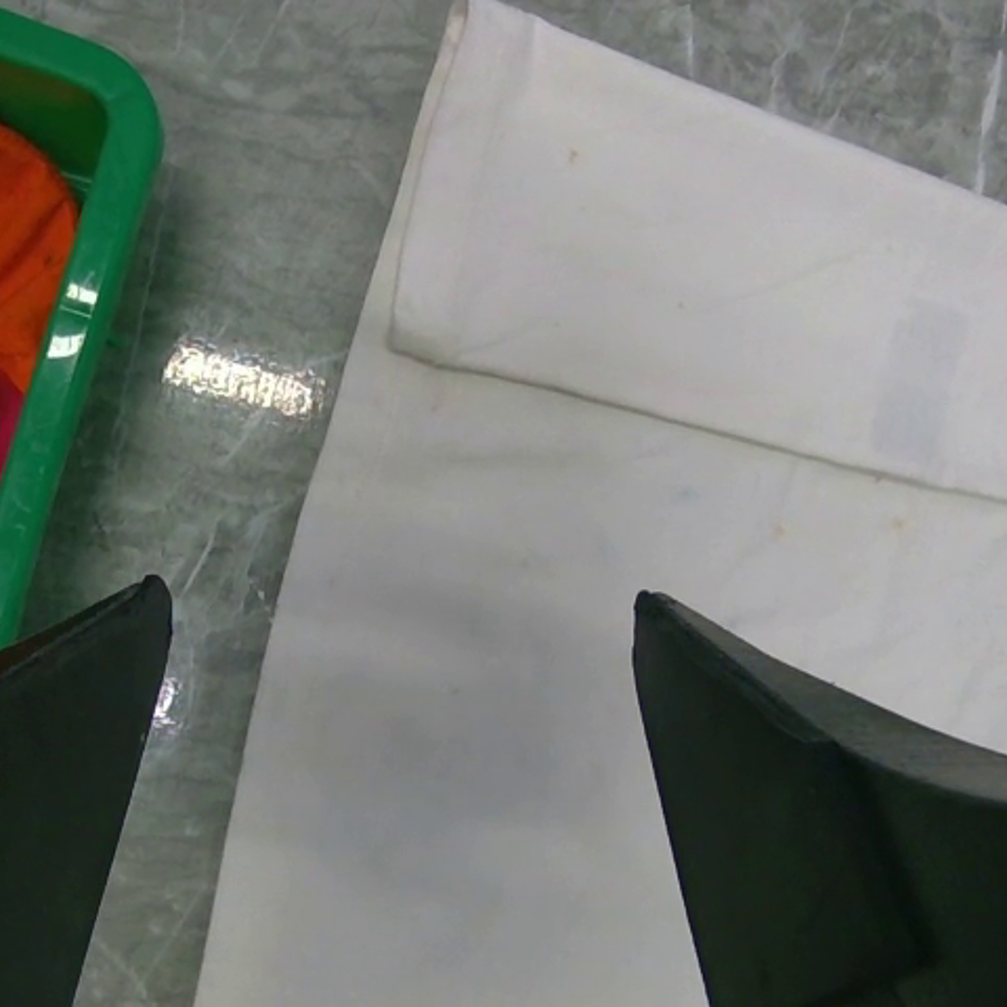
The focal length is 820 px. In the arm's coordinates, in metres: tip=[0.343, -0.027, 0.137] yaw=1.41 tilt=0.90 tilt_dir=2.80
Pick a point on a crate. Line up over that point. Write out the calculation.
Crate: at (53, 84)
Going straight down, the gripper lands at: (334, 561)
Gap right in the image ≈ -0.075 m
Gap up in the image ≈ 0.120 m
Image right, in the arm's axes = (cos(yaw), sin(yaw)) = (cos(1.41), sin(1.41)) = (0.160, 0.987)
Image up, in the arm's axes = (-sin(yaw), cos(yaw)) = (-0.987, 0.160)
Move = gap right × image right + gap up × image up = -0.075 × (0.160, 0.987) + 0.120 × (-0.987, 0.160) = (-0.130, -0.055) m
New position = tip + move = (0.343, -0.027) + (-0.130, -0.055) = (0.213, -0.082) m
Distance to move = √((-0.130)² + (-0.055)²) = 0.141 m
Lined up before the move (within 0.02 m)? 0.141 ≥ 0.02, so no
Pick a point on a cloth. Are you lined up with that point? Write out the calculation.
Cloth: at (785, 382)
Going straight down, the gripper lands at: (334, 561)
Gap right in the image ≈ 0.160 m
Gap up in the image ≈ 0.064 m
Image right, in the arm's axes = (cos(yaw), sin(yaw)) = (cos(1.41), sin(1.41)) = (0.160, 0.987)
Image up, in the arm's axes = (-sin(yaw), cos(yaw)) = (-0.987, 0.160)
Move = gap right × image right + gap up × image up = 0.160 × (0.160, 0.987) + 0.064 × (-0.987, 0.160) = (-0.038, 0.168) m
New position = tip + move = (0.343, -0.027) + (-0.038, 0.168) = (0.305, 0.141) m
Distance to move = √((-0.038)² + 0.168²) = 0.172 m
Lined up (within 0.02 m)? 0.172 ≥ 0.02, so no
